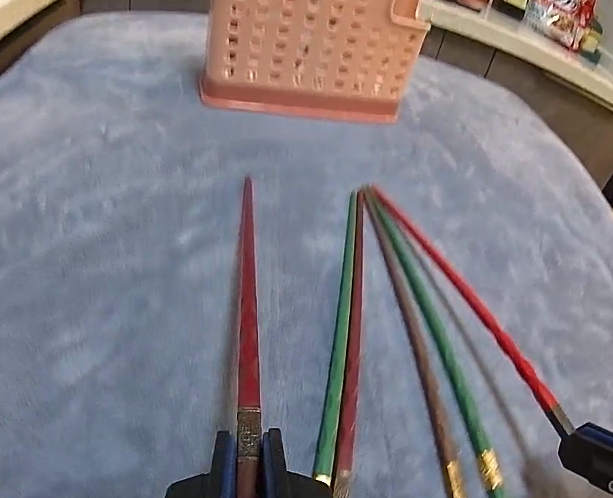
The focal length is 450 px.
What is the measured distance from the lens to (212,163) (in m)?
0.306

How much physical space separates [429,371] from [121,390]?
154 mm

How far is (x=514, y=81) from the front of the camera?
86.3 centimetres

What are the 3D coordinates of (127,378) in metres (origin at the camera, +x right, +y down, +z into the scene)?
(-0.080, 0.057, 0.182)

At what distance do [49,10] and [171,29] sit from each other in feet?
0.748

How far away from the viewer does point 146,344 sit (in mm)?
196

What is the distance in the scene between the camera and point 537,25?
3.284ft

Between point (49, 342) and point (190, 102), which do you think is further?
point (190, 102)

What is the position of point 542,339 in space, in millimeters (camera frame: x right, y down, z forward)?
(162, 54, 270)

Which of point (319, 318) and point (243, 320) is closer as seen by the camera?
point (243, 320)

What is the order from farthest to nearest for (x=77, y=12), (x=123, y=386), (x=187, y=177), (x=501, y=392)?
(x=77, y=12)
(x=187, y=177)
(x=501, y=392)
(x=123, y=386)

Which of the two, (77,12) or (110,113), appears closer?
(110,113)

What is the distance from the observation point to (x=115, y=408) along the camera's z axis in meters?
0.171

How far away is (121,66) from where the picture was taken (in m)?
0.398

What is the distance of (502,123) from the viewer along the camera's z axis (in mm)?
519

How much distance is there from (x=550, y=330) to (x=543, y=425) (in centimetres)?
7.8

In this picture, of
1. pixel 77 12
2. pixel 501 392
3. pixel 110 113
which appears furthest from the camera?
pixel 77 12

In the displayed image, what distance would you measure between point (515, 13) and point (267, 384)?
1.240 meters

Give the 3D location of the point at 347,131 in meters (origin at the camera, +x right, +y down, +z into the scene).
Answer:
(0.038, -0.104, 0.385)

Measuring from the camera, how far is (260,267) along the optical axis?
24.7cm

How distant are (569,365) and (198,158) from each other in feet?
0.964

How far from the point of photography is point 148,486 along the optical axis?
5.97 inches

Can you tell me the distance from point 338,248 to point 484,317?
102mm
